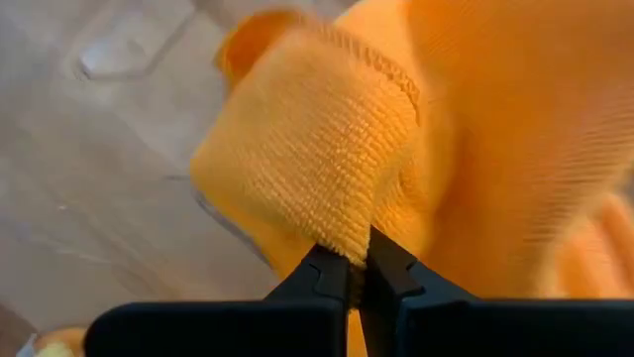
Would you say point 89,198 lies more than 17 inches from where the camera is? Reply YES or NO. NO
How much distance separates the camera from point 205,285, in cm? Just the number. 20.3
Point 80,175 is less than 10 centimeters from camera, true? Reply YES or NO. NO
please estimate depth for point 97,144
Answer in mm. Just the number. 210
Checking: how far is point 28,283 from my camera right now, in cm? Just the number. 20.7
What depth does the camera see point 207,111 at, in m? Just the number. 0.208
